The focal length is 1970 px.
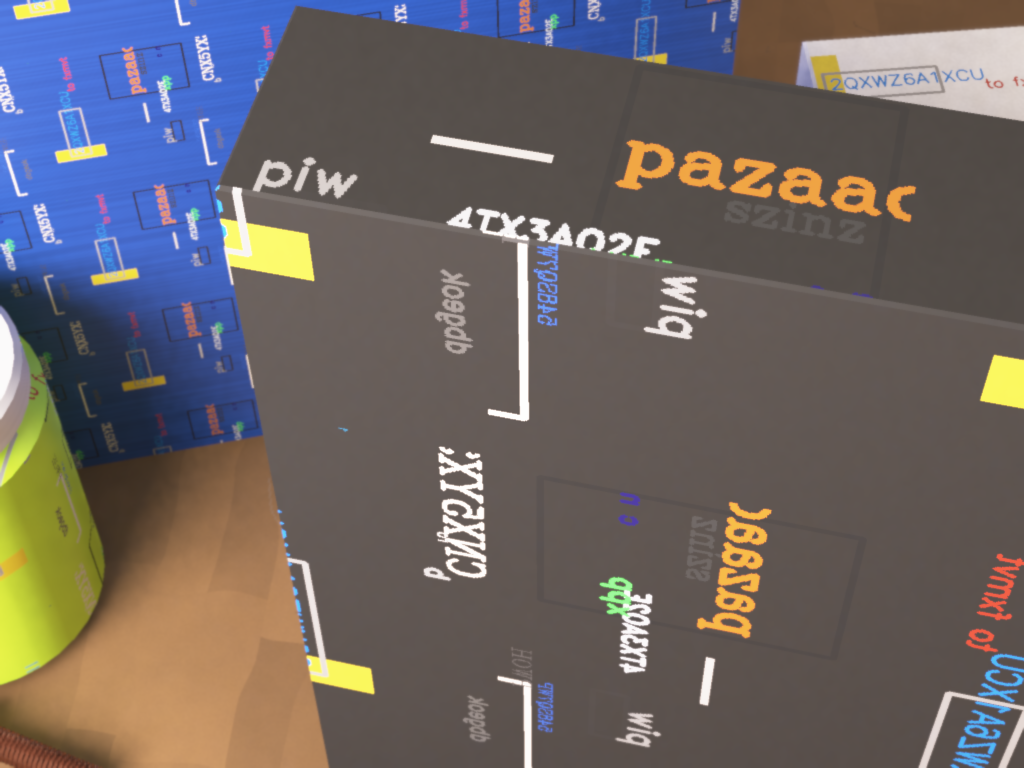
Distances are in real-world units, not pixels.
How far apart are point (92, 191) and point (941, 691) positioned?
27.0 centimetres

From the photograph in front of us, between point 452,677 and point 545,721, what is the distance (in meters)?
0.028

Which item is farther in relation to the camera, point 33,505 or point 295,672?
point 295,672

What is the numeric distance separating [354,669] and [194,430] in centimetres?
15.9

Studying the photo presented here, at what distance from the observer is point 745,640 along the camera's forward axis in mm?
460

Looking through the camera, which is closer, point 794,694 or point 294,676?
point 794,694

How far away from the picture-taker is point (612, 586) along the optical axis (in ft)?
1.492

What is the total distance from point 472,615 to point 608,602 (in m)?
0.039

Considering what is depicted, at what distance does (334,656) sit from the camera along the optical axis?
517 mm

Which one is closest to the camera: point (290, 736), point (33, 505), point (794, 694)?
point (794, 694)

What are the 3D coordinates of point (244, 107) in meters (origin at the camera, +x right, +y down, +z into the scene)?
(-0.074, -0.076, 0.541)

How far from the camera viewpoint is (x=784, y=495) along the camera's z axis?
0.409 metres

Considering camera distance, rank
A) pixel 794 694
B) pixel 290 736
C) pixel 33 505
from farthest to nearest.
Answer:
pixel 290 736 > pixel 33 505 > pixel 794 694

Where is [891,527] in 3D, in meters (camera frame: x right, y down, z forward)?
(0.079, 0.030, 0.409)

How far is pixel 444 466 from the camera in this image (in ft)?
1.414

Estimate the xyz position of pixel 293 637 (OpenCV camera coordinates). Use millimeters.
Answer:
(-69, 80, 618)

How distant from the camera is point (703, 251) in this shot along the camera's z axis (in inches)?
14.23

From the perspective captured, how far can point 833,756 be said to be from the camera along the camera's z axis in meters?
0.495

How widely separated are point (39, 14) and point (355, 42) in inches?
5.51

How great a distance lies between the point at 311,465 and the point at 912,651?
0.143m

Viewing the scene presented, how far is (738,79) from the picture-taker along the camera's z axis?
388 mm

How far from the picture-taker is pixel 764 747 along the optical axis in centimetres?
50.0
